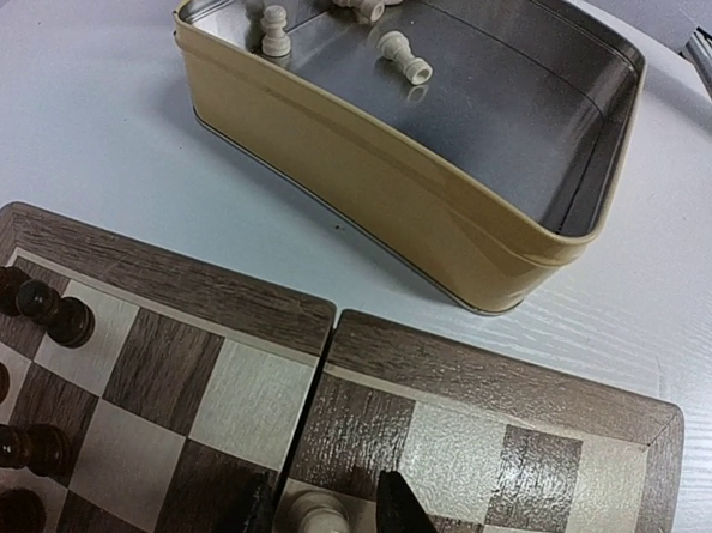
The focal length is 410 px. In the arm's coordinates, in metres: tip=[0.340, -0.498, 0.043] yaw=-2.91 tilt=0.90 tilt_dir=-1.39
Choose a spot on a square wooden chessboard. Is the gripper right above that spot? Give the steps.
Square wooden chessboard: pixel (198, 388)
Where the gripper would land: (324, 490)
Gap right in the image ≈ -0.036 m
Gap up in the image ≈ 0.027 m
Image right, in the arm's axes = (cos(yaw), sin(yaw)) = (cos(-2.91), sin(-2.91)) = (-0.973, -0.230)
Image up, in the arm's axes = (-sin(yaw), cos(yaw)) = (0.230, -0.973)
Move = gap right × image right + gap up × image up = -0.036 × (-0.973, -0.230) + 0.027 × (0.230, -0.973) = (0.041, -0.018) m
Goal = tip + move = (0.340, -0.498) + (0.041, -0.018) = (0.381, -0.516) m
Distance to move = √(0.041² + (-0.018)²) = 0.045 m
Lined up (within 0.02 m)? 0.045 ≥ 0.02, so no
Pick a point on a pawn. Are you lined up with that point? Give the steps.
Pawn: pixel (67, 320)
Where the gripper would land: (324, 490)
Gap right in the image ≈ -0.076 m
Gap up in the image ≈ 0.040 m
Image right, in the arm's axes = (cos(yaw), sin(yaw)) = (cos(-2.91), sin(-2.91)) = (-0.973, -0.230)
Image up, in the arm's axes = (-sin(yaw), cos(yaw)) = (0.230, -0.973)
Move = gap right × image right + gap up × image up = -0.076 × (-0.973, -0.230) + 0.040 × (0.230, -0.973) = (0.083, -0.021) m
Goal = tip + move = (0.340, -0.498) + (0.083, -0.021) = (0.423, -0.519) m
Distance to move = √(0.083² + (-0.021)²) = 0.086 m
Lined up (within 0.02 m)? 0.086 ≥ 0.02, so no
